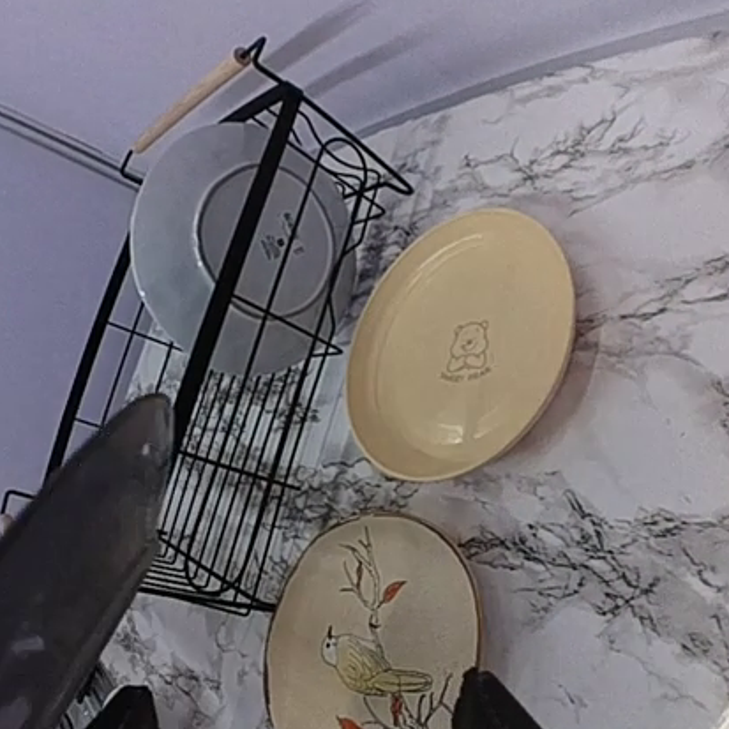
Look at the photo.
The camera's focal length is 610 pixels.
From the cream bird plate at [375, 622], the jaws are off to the left as seen in the photo.
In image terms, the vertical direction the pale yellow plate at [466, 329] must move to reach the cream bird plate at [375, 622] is down.
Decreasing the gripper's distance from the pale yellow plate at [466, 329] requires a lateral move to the right.
